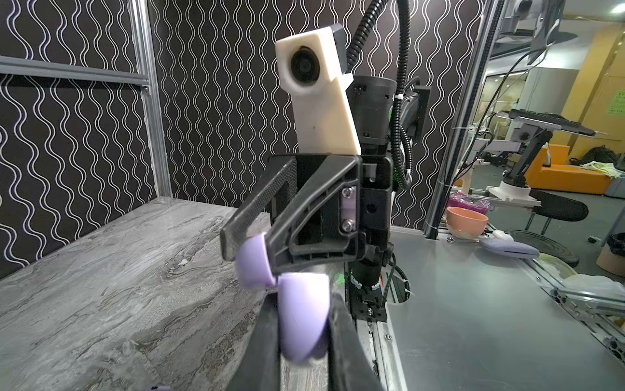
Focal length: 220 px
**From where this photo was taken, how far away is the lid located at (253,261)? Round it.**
It's roughly 9 centimetres from the lens.

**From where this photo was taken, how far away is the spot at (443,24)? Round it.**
It's roughly 58 centimetres from the lens.

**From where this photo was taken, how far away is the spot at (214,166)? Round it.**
It's roughly 84 centimetres from the lens.

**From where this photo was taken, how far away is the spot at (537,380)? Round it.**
It's roughly 36 centimetres from the lens.

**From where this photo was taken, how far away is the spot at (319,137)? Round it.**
It's roughly 16 centimetres from the lens.

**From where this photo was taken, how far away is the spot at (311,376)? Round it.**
It's roughly 34 centimetres from the lens.

